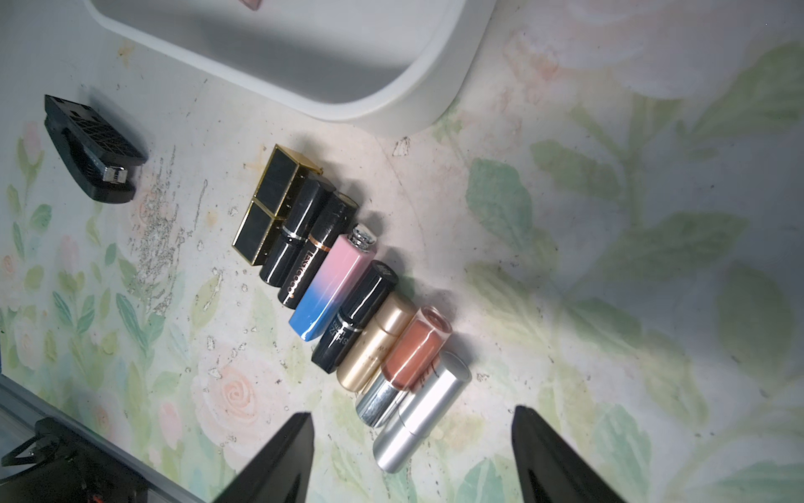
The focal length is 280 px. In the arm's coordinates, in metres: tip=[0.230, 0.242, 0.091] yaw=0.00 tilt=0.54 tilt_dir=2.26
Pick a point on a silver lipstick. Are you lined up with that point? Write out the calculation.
Silver lipstick: at (435, 401)
Spot straight below the gripper: (455, 343)
Offset right in the image ~ -0.007 m
Offset up in the image ~ -0.025 m
Image right, in the arm's axes = (cos(yaw), sin(yaw)) = (cos(0.00), sin(0.00)) = (1.000, 0.000)
Image up, in the arm's axes = (-sin(yaw), cos(yaw)) = (0.000, 1.000)
Move = offset right * image right + offset up * image up = -0.007 * (1.000, 0.000) + (-0.025) * (0.000, 1.000) = (-0.007, -0.025) m
New position = tip + move = (0.230, 0.242) + (-0.007, -0.025) = (0.223, 0.217) m
Distance to move = sqrt((-0.007)**2 + (-0.025)**2) = 0.026 m
Lined up (within 0.02 m)? 0.026 >= 0.02, so no
